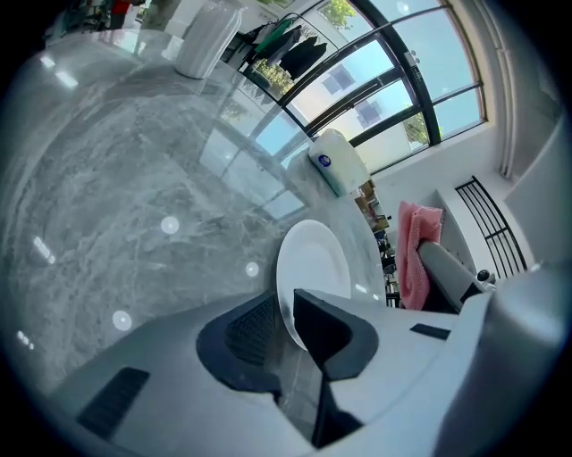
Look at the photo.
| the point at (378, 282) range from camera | 38 centimeters. |
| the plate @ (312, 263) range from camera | 15 centimeters. |
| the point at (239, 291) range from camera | 9 centimeters. |
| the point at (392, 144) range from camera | 226 centimeters. |
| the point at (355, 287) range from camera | 23 centimeters. |
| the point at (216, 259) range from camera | 8 centimeters. |
